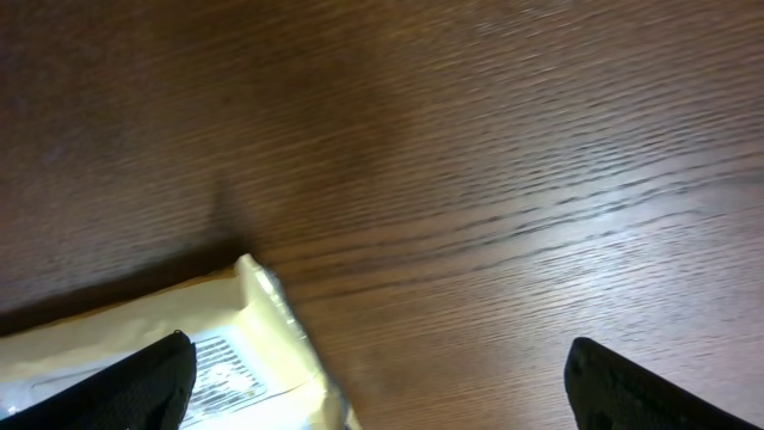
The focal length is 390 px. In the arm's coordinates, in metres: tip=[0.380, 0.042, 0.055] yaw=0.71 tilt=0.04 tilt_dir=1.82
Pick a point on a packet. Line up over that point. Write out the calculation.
Packet: pixel (264, 388)
Where the gripper would land: (376, 240)
Offset right in the picture ≈ -0.044 m
Offset up in the picture ≈ -0.052 m
Picture right, in the arm's axes = (cos(yaw), sin(yaw)) = (cos(0.71), sin(0.71)) = (0.758, 0.652)
Picture up, in the arm's axes = (-sin(yaw), cos(yaw)) = (-0.652, 0.758)
Move = offset right × picture right + offset up × picture up = -0.044 × (0.758, 0.652) + (-0.052) × (-0.652, 0.758) = (0.001, -0.068) m
New position = tip + move = (0.380, 0.042) + (0.001, -0.068) = (0.381, -0.026) m
Distance to move = √(0.001² + (-0.068)²) = 0.068 m
Lined up before the move (within 0.02 m)? 0.068 ≥ 0.02, so no
